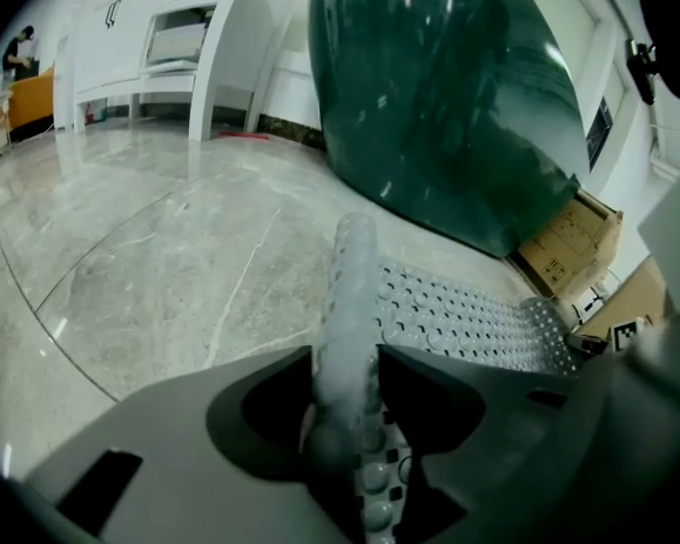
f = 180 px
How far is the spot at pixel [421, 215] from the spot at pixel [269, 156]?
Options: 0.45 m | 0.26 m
0.45 m
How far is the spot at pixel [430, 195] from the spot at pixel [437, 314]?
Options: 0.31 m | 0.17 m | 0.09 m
0.31 m
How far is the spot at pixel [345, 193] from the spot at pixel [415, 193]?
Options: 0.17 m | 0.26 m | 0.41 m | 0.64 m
0.17 m
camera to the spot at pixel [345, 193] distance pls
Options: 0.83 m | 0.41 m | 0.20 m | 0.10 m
0.41 m
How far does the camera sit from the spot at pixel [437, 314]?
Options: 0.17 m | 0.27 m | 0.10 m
0.17 m
